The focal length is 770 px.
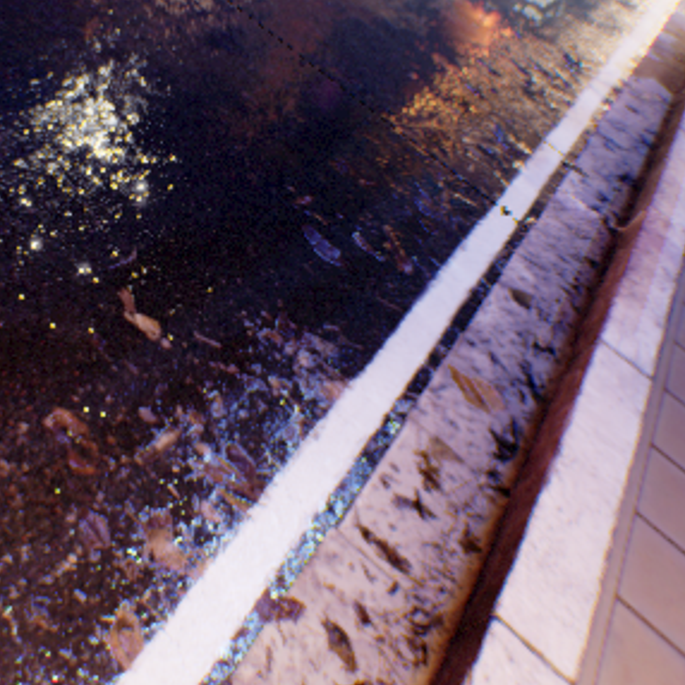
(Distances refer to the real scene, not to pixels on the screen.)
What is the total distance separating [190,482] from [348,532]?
0.47 metres

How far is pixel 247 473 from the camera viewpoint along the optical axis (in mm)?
2191

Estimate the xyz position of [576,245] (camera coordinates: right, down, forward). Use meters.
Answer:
(1.09, -0.50, 3.97)

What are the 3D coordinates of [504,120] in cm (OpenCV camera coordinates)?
(90, -131, 456)

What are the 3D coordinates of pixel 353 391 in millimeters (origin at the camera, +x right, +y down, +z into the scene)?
(14, 144, 2597)

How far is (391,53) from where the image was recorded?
4.41 m

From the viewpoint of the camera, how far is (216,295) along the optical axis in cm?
252

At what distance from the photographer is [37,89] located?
2.66 meters

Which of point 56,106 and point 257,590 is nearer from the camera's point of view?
point 257,590

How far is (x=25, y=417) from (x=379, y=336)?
1333 millimetres

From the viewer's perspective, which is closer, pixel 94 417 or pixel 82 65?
pixel 94 417

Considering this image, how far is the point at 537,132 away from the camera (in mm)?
4677

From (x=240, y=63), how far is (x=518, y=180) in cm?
159

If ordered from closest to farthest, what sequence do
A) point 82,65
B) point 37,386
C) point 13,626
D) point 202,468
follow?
point 13,626
point 37,386
point 202,468
point 82,65

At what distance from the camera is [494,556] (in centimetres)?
235

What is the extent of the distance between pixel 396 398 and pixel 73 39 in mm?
1963

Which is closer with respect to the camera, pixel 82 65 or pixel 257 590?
pixel 257 590

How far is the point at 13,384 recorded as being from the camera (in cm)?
194

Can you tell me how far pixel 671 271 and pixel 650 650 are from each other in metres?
2.00

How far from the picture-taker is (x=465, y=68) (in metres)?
4.80

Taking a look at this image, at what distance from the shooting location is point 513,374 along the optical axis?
3070 mm

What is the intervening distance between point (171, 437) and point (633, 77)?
5412 mm

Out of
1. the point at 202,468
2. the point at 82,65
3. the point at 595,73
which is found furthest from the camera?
the point at 595,73
